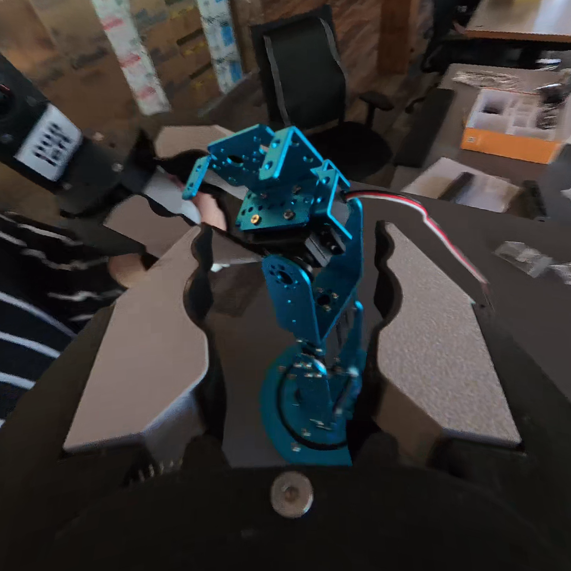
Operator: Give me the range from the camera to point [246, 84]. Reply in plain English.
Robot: Looking through the camera, point [246, 84] is about 342.1 cm away.
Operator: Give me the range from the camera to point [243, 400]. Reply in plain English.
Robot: Looking through the camera, point [243, 400] is about 41.9 cm away.
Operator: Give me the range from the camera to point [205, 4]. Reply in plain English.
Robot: Looking through the camera, point [205, 4] is about 275.5 cm away.
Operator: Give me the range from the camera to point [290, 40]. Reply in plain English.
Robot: Looking through the camera, point [290, 40] is about 154.7 cm away.
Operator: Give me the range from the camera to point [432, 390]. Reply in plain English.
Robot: Looking through the camera, point [432, 390] is about 7.0 cm away.
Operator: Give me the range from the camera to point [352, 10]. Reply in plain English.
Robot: Looking through the camera, point [352, 10] is about 448.2 cm away.
